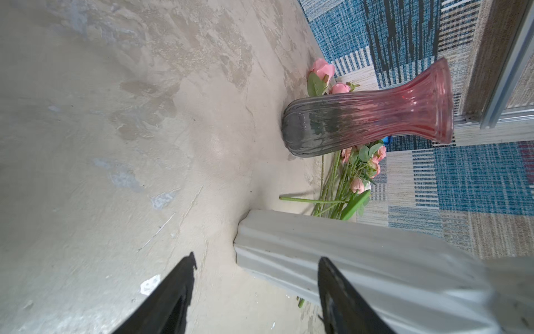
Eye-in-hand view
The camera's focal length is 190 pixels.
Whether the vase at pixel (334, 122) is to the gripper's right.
Yes.
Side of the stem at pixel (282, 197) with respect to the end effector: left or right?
Right.
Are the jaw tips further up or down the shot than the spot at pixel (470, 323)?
Up.
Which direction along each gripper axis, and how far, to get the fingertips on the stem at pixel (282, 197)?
Right 4.9 centimeters; down 11.3 centimeters; forward 20.5 centimeters.
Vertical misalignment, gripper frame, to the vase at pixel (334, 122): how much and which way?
Up 1.0 centimeters.
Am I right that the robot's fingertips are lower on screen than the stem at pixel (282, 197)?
Yes.
